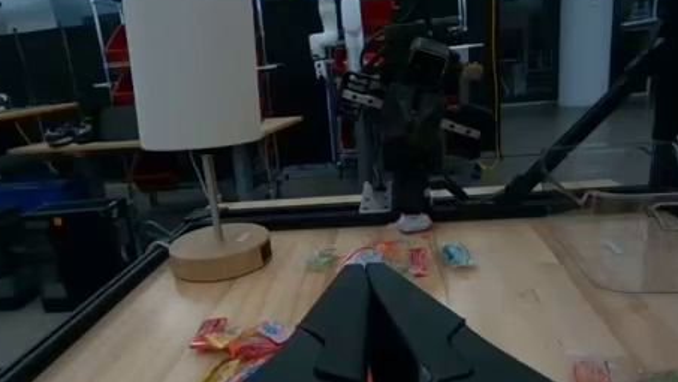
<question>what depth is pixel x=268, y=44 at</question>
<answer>3.76 meters</answer>
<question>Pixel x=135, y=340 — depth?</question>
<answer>0.48 meters</answer>
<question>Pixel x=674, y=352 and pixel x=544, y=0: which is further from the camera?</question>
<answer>Pixel x=544, y=0</answer>
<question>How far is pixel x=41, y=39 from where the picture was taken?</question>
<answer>3.73 meters</answer>
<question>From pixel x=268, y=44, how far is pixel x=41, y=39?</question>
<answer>1.82 meters</answer>
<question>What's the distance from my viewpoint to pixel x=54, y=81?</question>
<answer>3.74 meters</answer>
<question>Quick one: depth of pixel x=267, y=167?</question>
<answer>3.37 meters</answer>
